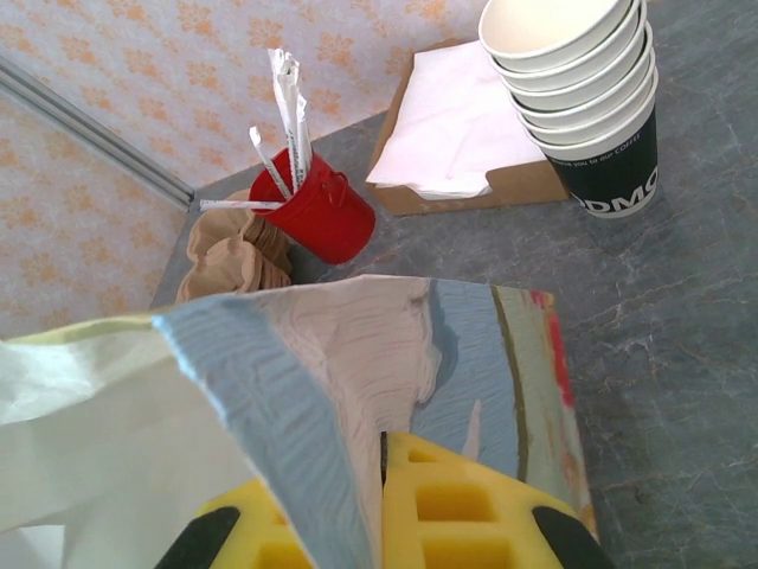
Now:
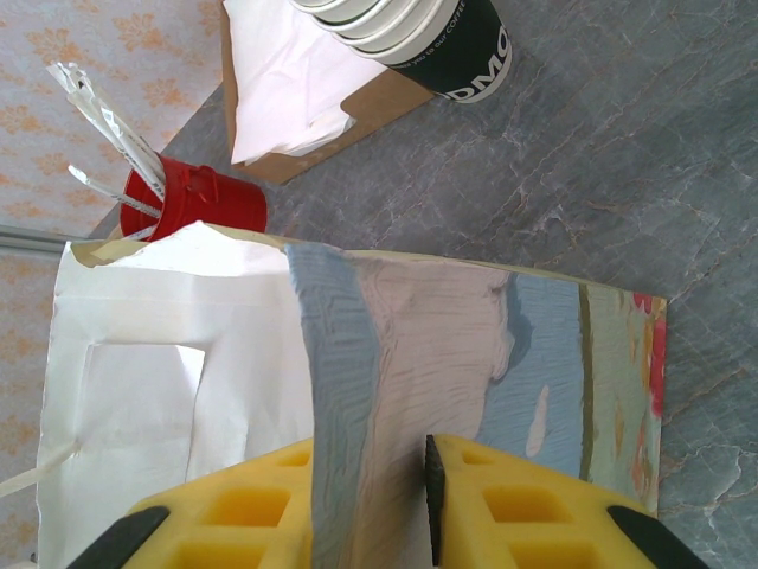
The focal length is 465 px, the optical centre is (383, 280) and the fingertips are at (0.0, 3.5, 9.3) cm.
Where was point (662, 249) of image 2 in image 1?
[738, 414]
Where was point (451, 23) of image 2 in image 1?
[622, 146]
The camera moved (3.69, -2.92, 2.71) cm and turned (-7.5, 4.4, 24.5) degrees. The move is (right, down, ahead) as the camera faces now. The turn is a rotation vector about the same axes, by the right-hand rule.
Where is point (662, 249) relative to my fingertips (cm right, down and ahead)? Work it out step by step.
In image 1: (738, 414)
Lens distortion: small
Corrected for the turn = (738, 414) rotated by (7.5, -4.4, -24.5) degrees = (692, 206)
Disparity in y = 206 - 249 = -43 px
Pixels from centre = 206 - 280 = -74 px
Depth = (focal length * move down - pixels from centre * move ahead) / disparity = (465 * (-2.92) - (-74) * 2.71) / (-43) = (-1357.8 - (-200.54)) / (-43) = -1157.26 / (-43) = 26.9 cm
Right of the camera: about 16.3 cm
Down from the camera: about -1.8 cm
Offset = (right, down, depth) - fingertips = (16.3, -1.8, 26.9) - (0.0, 3.5, 9.3) = (16.3, -5.3, 17.6) cm
Between the fingers? no
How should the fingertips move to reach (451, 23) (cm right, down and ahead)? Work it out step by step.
In image 1: (622, 146)
Lens distortion: small
Corrected for the turn = (622, 146) rotated by (7.5, -4.4, -24.5) degrees = (501, 0)
Disparity in x = 501 - 451 = 50 px
Pixels from centre = 501 - 383 = 118 px
Depth = (focal length * move right - pixels from centre * move ahead) / disparity = (465 * 3.69 - 118 * 2.71) / 50 = (1715.85 - 319.78) / 50 = 1396.07 / 50 = 27.9 cm
Right of the camera: about 4.1 cm
Down from the camera: about -15.6 cm
Offset = (right, down, depth) - fingertips = (4.1, -15.6, 27.9) - (0.0, 3.5, 9.3) = (4.1, -19.1, 18.6) cm
Between the fingers? no
